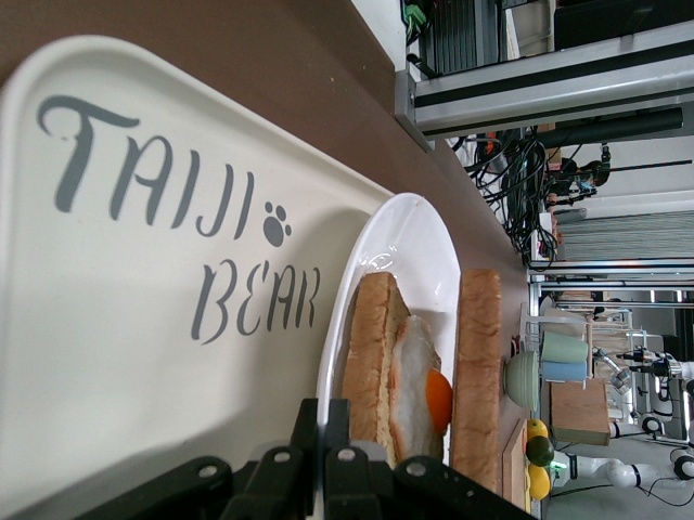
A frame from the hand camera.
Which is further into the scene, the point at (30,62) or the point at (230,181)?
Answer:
The farther one is the point at (230,181).
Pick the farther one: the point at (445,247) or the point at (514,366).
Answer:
The point at (514,366) lies farther out.
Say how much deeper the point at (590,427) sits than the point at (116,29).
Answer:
My estimate is 2540 mm.
